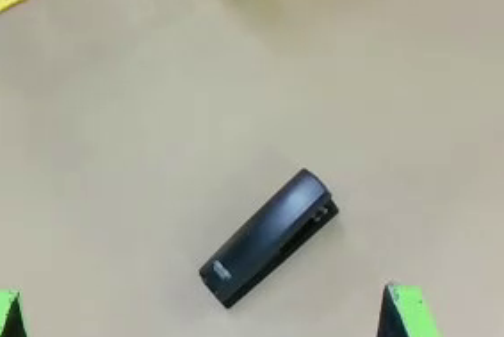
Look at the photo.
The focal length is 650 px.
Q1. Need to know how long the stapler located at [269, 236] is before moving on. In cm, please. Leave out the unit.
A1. 11.3

